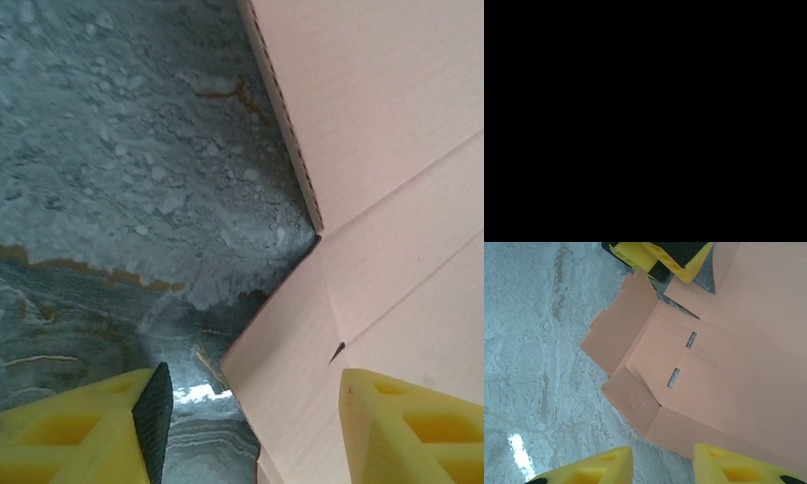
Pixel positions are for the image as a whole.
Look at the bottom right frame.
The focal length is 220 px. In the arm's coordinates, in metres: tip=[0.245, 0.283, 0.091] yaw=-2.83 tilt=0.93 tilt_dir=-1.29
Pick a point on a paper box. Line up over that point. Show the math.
Paper box: at (748, 340)
Spot straight below the gripper: (659, 468)
Offset right in the picture: about 0.088 m
Offset up in the picture: about 0.113 m
Picture right, in the arm's axes = (cos(yaw), sin(yaw)) = (cos(-2.83), sin(-2.83)) = (-0.952, -0.307)
Picture up, in the arm's axes = (-sin(yaw), cos(yaw)) = (0.307, -0.952)
Move = offset right * picture right + offset up * picture up = 0.088 * (-0.952, -0.307) + 0.113 * (0.307, -0.952) = (-0.049, -0.135) m
Target = tip + move = (0.245, 0.283) + (-0.049, -0.135) = (0.196, 0.148) m
Distance to move = sqrt((-0.049)^2 + (-0.135)^2) = 0.144 m
Lined up already (within 0.02 m)? 0.144 >= 0.02, so no
